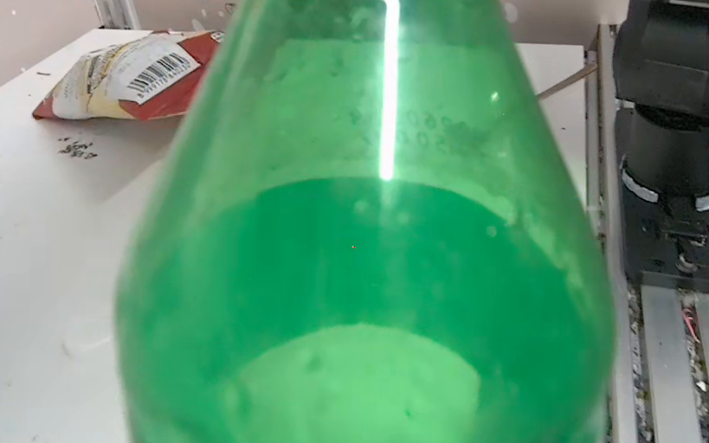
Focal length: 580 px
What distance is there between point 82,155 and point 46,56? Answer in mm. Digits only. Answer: 342
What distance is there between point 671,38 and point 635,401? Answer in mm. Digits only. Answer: 196
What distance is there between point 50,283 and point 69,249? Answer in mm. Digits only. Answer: 35
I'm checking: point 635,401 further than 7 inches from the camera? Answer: Yes
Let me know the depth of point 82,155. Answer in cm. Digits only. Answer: 59
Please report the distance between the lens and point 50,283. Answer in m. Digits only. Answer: 0.46
